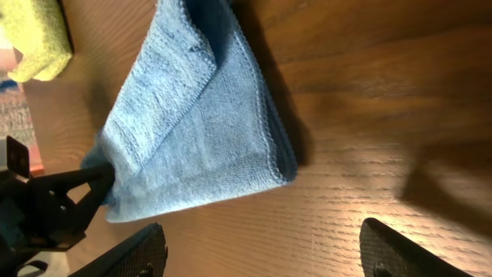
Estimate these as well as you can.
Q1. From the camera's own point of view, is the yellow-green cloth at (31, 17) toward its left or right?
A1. left

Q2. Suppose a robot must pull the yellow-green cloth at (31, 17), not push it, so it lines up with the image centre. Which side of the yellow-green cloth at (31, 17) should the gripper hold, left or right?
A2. right

